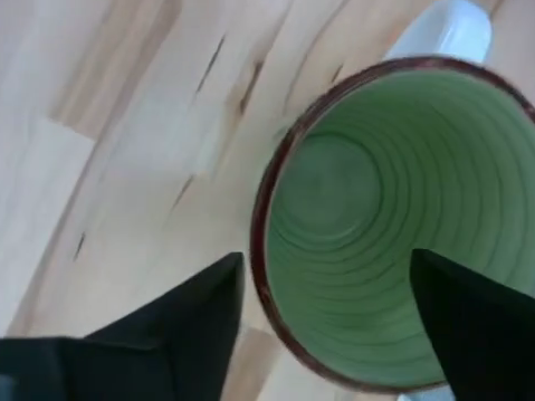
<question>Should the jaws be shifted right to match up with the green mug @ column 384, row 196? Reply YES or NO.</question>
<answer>YES</answer>
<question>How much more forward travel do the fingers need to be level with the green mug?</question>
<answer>roughly 2.8 inches</answer>
